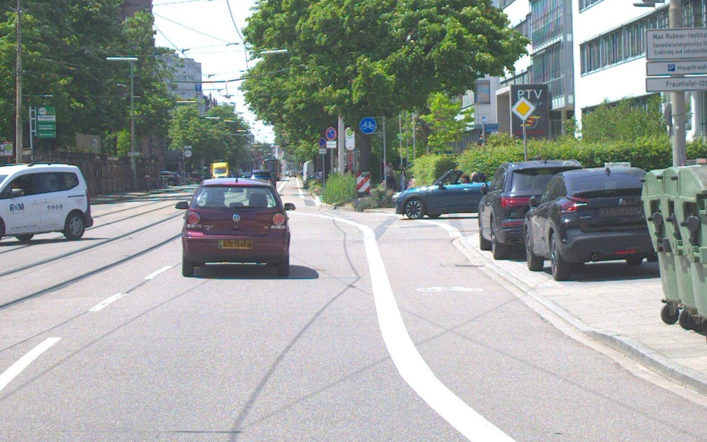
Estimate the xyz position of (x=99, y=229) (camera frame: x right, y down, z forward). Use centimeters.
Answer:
(-605, 20, 3964)

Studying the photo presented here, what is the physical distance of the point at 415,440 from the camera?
9688 millimetres

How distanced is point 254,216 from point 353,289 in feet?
8.25

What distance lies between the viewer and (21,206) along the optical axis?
3765 cm

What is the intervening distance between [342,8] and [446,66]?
4.34m

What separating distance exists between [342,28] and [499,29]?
19.9 ft

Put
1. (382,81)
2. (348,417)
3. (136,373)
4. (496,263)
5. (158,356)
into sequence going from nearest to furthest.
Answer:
(348,417) < (136,373) < (158,356) < (496,263) < (382,81)

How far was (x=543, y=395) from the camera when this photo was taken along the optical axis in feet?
37.7

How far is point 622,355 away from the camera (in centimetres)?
1415

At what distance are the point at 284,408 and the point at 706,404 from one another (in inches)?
110

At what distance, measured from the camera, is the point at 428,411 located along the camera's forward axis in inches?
428

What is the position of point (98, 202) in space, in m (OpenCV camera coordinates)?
(-6.10, -0.44, 39.73)

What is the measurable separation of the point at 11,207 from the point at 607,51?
45.0m

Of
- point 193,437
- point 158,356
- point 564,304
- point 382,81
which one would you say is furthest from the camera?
point 382,81

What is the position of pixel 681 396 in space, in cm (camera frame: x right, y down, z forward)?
(226, 120, 1147)

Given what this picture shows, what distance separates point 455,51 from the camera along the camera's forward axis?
59.5 m

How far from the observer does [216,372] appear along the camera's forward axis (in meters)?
13.0

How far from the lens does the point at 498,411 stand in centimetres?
1069

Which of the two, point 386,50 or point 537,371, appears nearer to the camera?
point 537,371

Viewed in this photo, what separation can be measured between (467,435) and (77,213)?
30.1m

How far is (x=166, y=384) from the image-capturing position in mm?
12224

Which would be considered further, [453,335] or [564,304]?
[564,304]

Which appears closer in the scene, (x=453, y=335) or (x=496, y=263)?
(x=453, y=335)
